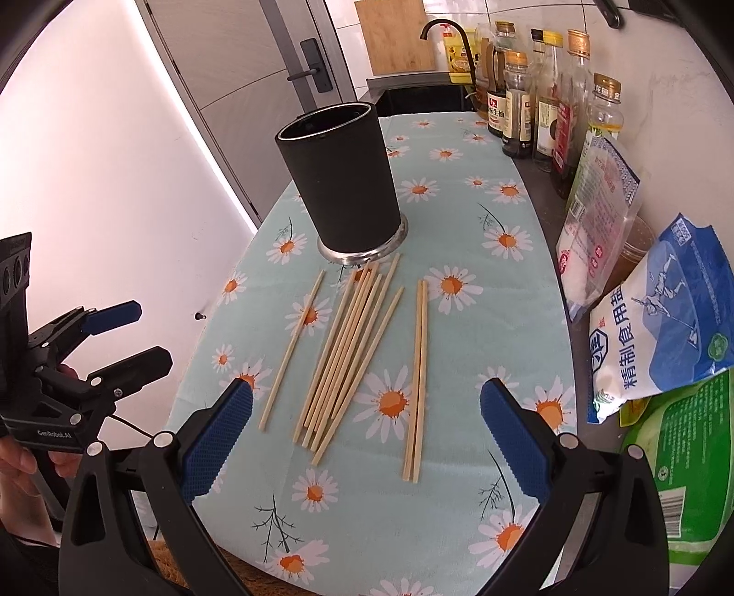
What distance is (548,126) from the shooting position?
0.970ft

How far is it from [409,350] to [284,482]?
16.7 centimetres

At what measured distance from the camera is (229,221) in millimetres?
1644

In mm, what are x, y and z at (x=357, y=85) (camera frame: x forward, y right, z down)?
(942, -29, -941)

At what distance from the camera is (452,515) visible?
0.162m

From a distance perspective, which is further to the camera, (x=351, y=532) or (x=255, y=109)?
(x=255, y=109)

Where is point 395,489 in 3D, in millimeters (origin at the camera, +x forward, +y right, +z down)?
(185, 25, 145)

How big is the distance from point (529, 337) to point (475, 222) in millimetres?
166

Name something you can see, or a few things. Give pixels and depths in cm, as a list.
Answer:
- black holder [341, 183]: 25.2 cm

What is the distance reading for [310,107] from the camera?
107.0cm

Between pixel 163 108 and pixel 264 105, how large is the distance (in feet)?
1.994

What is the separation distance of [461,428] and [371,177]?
0.244 m

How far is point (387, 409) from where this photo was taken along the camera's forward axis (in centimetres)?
22.7

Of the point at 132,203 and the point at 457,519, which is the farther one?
the point at 132,203

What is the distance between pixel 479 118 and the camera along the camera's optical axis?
20.67 inches

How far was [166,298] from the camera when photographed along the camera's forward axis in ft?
4.073

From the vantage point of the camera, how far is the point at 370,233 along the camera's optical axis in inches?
12.19

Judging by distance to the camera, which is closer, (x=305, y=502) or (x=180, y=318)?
(x=305, y=502)
